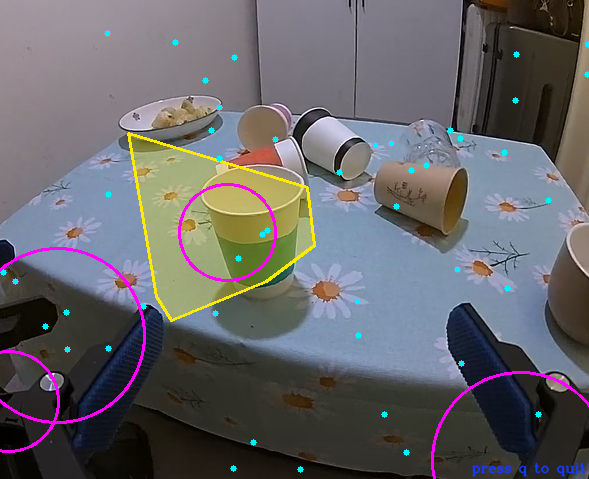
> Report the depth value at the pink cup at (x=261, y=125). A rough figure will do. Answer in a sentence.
It's 489 mm away.
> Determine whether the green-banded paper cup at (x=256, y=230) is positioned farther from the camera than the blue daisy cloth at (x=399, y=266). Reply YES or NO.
NO.
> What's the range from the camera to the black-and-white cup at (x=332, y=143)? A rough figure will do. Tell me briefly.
423 mm from the camera.
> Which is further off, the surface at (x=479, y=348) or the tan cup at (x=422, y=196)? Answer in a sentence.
The tan cup at (x=422, y=196), it's more distant.
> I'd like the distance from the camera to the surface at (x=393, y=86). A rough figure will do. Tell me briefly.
1556 mm or so.
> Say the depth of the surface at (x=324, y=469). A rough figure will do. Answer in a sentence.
I'd say 526 mm.
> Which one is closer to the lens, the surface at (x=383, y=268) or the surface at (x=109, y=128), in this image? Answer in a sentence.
The surface at (x=383, y=268) is nearer.
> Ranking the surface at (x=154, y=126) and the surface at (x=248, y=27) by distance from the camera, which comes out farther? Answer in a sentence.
The more distant is the surface at (x=248, y=27).
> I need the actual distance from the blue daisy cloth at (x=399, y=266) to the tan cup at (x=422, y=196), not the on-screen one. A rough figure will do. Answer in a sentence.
The distance is about 73 mm.
